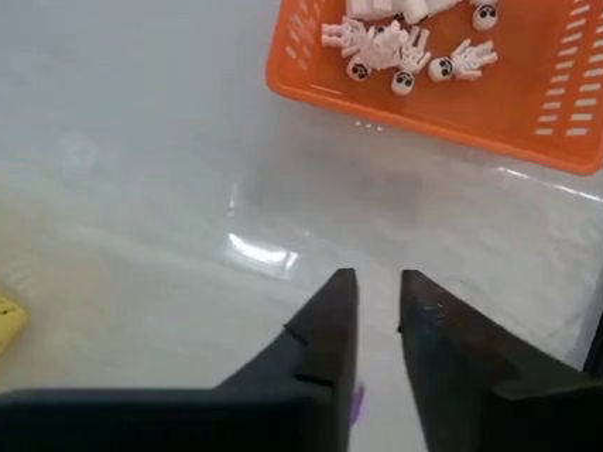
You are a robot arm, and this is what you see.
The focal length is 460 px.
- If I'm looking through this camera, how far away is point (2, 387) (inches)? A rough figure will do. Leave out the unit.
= 11
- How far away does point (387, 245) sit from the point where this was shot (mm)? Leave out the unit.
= 255
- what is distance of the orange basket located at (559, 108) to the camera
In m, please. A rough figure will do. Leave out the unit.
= 0.22
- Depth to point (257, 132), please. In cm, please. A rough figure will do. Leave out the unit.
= 25
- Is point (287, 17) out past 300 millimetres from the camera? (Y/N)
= N
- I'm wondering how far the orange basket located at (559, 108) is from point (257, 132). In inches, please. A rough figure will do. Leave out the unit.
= 6
